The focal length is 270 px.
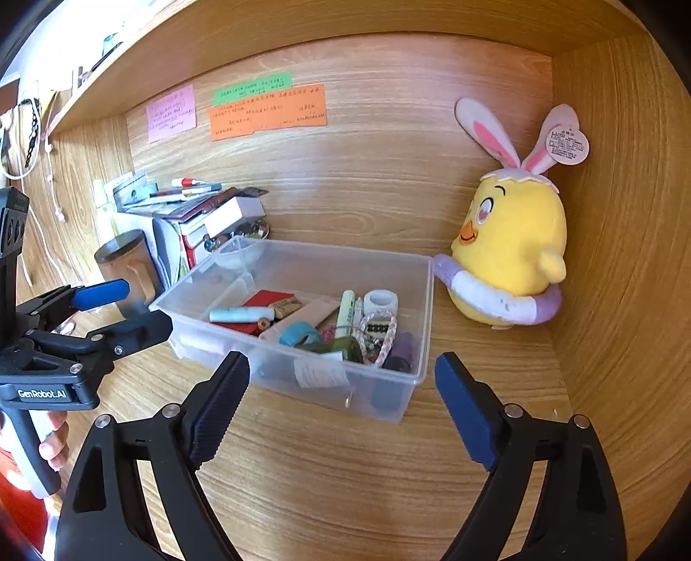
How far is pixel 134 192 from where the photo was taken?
0.400 m

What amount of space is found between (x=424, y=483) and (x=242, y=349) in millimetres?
179

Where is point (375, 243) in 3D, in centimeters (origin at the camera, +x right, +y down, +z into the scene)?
(5.5, -6.8, 40.9)

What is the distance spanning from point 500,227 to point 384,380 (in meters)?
0.176

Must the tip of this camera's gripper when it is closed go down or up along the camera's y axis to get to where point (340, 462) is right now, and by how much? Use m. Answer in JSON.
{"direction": "down", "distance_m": 0.100}

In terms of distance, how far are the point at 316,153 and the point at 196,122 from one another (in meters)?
0.239

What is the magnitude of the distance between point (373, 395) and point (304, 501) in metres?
0.099

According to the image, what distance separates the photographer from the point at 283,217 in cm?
42.4

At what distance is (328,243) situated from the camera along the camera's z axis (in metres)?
0.428

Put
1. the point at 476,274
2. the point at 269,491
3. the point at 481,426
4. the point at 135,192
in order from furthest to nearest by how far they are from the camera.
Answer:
1. the point at 135,192
2. the point at 476,274
3. the point at 269,491
4. the point at 481,426

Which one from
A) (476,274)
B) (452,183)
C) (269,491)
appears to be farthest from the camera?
(452,183)

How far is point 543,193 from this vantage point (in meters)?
0.188

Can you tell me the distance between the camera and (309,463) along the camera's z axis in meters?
0.174

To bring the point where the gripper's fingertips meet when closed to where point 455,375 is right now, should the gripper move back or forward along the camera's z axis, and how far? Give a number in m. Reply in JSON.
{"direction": "back", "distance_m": 0.038}

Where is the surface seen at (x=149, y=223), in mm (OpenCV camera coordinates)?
(-272, -90, 302)

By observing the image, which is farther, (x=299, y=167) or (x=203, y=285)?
(x=299, y=167)

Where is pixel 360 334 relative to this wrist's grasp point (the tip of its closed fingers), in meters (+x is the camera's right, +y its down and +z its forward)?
(0.019, 0.011, 0.132)

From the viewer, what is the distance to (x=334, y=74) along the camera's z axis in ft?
0.905

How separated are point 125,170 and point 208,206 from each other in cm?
32.6

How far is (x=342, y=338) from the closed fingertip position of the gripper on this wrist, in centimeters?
9.2

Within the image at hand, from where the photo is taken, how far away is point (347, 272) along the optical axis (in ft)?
1.040

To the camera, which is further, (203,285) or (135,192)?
(135,192)

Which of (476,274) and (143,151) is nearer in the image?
(476,274)

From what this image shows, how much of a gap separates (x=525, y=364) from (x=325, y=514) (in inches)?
9.56

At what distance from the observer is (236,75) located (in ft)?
0.964

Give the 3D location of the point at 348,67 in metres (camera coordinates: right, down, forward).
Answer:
(0.011, -0.292, 0.266)

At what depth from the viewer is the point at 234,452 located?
0.179 metres
